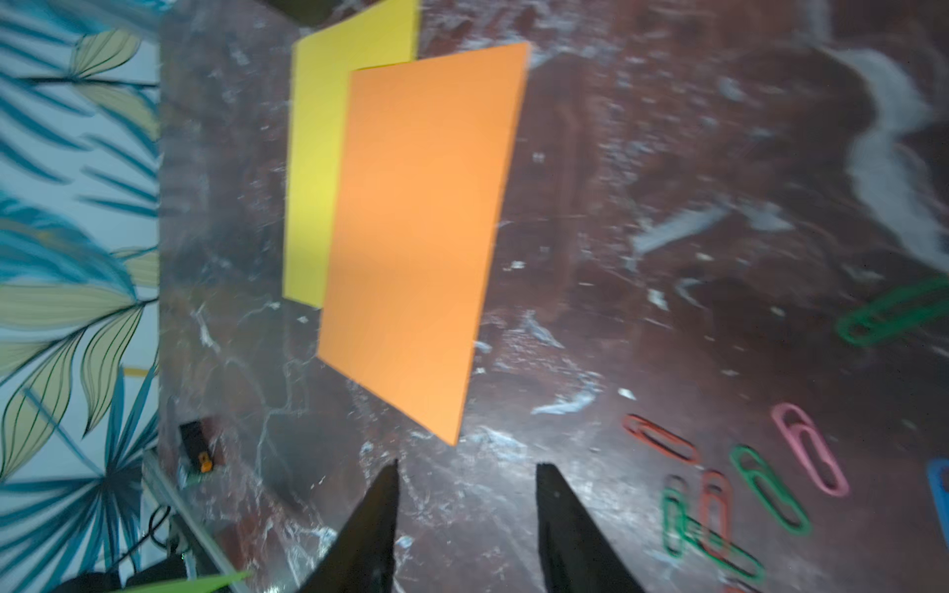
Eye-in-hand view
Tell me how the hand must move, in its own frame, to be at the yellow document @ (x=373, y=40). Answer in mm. Left by 68 mm / up by 132 mm / forward by 224 mm
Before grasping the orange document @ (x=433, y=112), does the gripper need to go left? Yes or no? Yes
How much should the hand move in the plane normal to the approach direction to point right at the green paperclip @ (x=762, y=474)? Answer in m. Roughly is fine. Right by 0.11 m / down by 0.02 m
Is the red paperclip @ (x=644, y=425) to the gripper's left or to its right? Right
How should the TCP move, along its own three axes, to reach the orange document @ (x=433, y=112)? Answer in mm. Left by 22 mm / up by 89 mm / forward by 168 mm
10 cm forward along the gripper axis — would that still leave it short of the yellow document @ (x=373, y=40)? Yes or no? Yes
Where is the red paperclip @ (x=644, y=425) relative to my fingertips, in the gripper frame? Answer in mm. Right by 75 mm / down by 23 mm / forward by 41 mm
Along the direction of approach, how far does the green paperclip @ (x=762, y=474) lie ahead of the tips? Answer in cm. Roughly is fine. 2 cm
